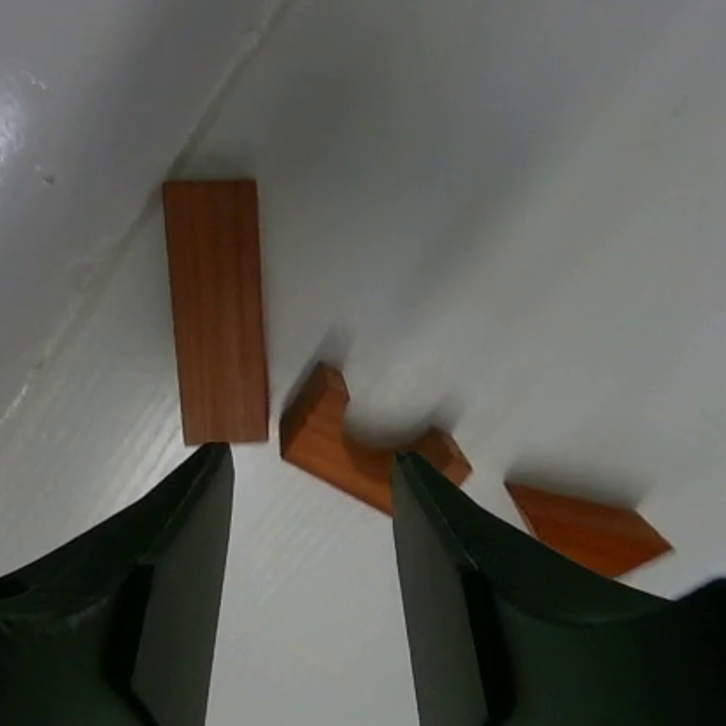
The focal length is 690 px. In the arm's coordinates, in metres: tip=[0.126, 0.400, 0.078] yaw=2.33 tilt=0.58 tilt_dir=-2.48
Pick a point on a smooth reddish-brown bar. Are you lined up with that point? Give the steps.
Smooth reddish-brown bar: at (209, 214)
Going straight down, the gripper lands at: (289, 356)
Error right in the picture: about -0.025 m
Error up in the picture: about 0.050 m
Picture right, in the arm's axes = (cos(yaw), sin(yaw)) = (cos(2.33), sin(2.33)) = (-0.688, 0.725)
Picture up, in the arm's axes = (-sin(yaw), cos(yaw)) = (-0.725, -0.688)
Move = error right * picture right + error up * picture up = -0.025 * (-0.688, 0.725) + 0.050 * (-0.725, -0.688) = (-0.019, -0.053) m
New position = tip + move = (0.126, 0.400) + (-0.019, -0.053) = (0.107, 0.347) m
Distance to move = sqrt((-0.019)^2 + (-0.053)^2) = 0.056 m
Lined up (within 0.02 m)? 0.056 >= 0.02, so no
